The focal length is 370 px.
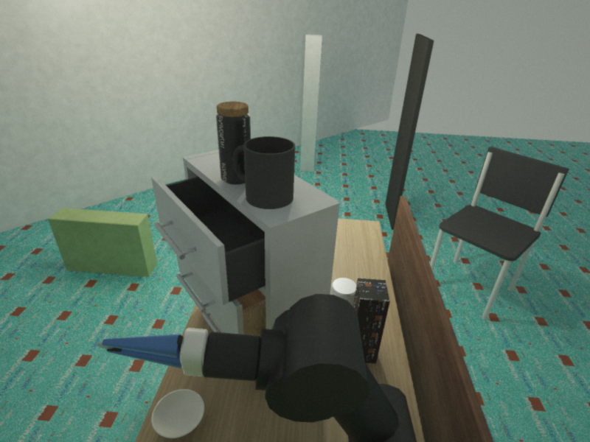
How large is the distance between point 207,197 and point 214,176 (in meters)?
0.142

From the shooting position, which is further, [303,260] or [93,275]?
[93,275]

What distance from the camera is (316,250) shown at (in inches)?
28.36

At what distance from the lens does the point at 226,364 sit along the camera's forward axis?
50.6 cm

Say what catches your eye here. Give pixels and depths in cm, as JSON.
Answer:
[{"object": "bowl", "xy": [178, 413], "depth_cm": 81.7}, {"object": "jar", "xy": [231, 138], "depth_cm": 69.5}, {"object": "box", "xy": [371, 314], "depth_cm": 86.1}, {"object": "mug", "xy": [268, 171], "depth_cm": 63.3}]

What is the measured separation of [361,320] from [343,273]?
1.250 feet

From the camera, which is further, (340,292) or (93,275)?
(93,275)

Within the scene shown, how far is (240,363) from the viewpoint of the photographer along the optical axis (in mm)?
508

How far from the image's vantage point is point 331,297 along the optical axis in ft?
1.743

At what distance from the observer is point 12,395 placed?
169.2cm

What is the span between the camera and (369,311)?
856 mm

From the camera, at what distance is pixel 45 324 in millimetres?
2047

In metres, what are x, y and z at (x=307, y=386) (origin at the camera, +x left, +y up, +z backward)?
(-0.016, -0.203, -0.459)

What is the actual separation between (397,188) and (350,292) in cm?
199.4

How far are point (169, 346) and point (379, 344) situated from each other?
57.4 cm

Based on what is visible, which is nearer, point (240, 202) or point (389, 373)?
point (240, 202)

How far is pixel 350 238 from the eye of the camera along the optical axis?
143.2 cm

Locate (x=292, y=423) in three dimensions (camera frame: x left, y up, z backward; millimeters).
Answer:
(6, -441, -810)
